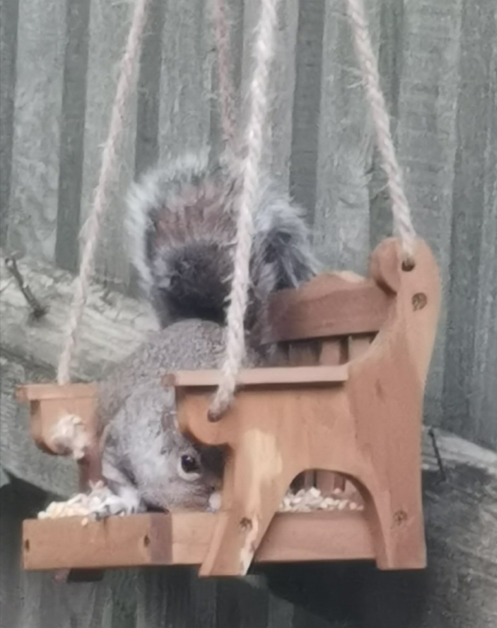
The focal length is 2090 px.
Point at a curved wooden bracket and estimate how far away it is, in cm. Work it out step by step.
Pixel: (333, 427)
Edge pixels: (203, 572), (439, 283)
Apparent span = √((439 - 203)² + (572 - 283)²) = 373 px
Physical span ≈ 18.5 cm
Depth = focal length × physical span / apparent span = 2090 × 18.5 / 373 = 103.7 cm
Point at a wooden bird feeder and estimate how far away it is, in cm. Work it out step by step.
Pixel: (286, 437)
Edge pixels: (29, 569), (433, 339)
Apparent span = √((433 - 29)² + (569 - 339)²) = 465 px
Physical span ≈ 23.2 cm
Depth = focal length × physical span / apparent span = 2090 × 23.2 / 465 = 104.3 cm
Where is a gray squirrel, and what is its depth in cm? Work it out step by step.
Pixel: (188, 324)
Edge pixels: (135, 511), (231, 169)
Apparent span = √((231 - 135)² + (511 - 169)²) = 355 px
Physical span ≈ 19.5 cm
Depth = focal length × physical span / apparent span = 2090 × 19.5 / 355 = 114.8 cm
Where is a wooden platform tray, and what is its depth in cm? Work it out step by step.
Pixel: (188, 541)
Edge pixels: (22, 544), (369, 536)
Apparent span = √((369 - 22)² + (544 - 536)²) = 347 px
Physical span ≈ 17.2 cm
Depth = focal length × physical span / apparent span = 2090 × 17.2 / 347 = 103.6 cm
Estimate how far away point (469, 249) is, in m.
1.119
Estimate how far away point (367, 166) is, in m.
1.190
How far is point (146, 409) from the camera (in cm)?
110.9
